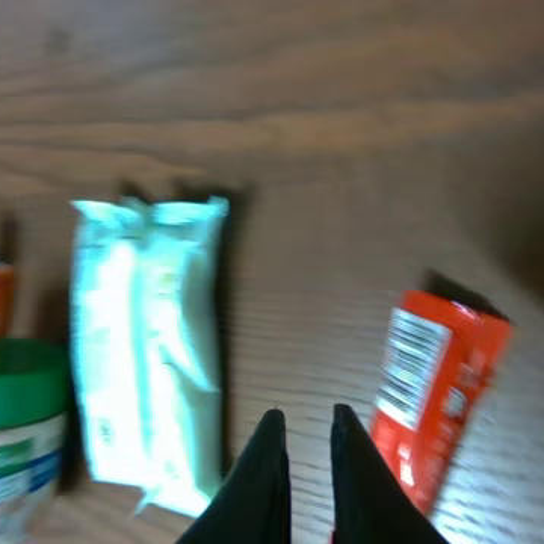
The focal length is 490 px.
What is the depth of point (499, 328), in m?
0.148
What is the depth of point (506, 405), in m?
0.147
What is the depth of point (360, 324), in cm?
17.3
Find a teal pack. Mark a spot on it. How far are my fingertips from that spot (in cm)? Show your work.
Where the fingertips would meet: pixel (298, 449), depth ≈ 9.5 cm
Teal pack: pixel (144, 327), depth ≈ 18.8 cm
Ahead = object depth − fingertip depth = 18.8 − 9.5 = 9.3 cm
Right of the fingertips ≈ -5.9 cm
Down from the fingertips ≈ -1.3 cm
Distance = √(ahead² + right² + down²) = √(9.3² + (-5.9)² + (-1.3)²) = 11.1 cm
